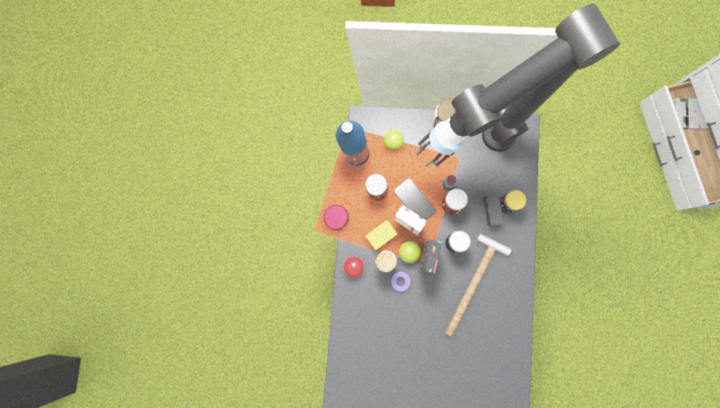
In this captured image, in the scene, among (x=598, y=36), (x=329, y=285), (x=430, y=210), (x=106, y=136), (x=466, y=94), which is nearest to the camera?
(x=598, y=36)

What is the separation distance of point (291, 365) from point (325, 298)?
380 millimetres

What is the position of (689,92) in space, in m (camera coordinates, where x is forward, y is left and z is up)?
(2.210, -1.610, 0.546)

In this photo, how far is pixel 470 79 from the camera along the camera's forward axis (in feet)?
5.796

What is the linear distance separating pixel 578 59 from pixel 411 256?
767 mm

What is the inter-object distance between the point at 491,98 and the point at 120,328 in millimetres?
2322

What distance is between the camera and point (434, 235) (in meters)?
1.515

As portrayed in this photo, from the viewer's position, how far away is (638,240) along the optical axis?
7.467 feet

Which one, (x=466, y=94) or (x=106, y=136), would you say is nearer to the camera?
(x=466, y=94)

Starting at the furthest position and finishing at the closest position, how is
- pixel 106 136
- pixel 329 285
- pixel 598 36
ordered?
pixel 106 136, pixel 329 285, pixel 598 36

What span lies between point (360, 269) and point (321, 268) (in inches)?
37.56

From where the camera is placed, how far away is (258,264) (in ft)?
7.949

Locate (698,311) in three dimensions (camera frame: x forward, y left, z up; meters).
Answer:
(2.210, -1.656, -0.526)

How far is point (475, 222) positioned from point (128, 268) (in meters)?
1.941

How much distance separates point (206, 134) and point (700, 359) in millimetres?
2779

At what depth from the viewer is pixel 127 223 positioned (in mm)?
2515

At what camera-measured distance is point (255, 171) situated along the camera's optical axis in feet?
8.173

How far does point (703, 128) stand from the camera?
7.101 ft

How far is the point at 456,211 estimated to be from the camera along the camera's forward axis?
1412 mm

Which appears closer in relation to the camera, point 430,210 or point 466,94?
point 466,94

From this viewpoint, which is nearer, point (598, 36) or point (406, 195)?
point (598, 36)

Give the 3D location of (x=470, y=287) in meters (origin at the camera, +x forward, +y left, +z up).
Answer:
(1.460, -0.358, -0.270)

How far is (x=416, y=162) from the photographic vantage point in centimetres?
155.2
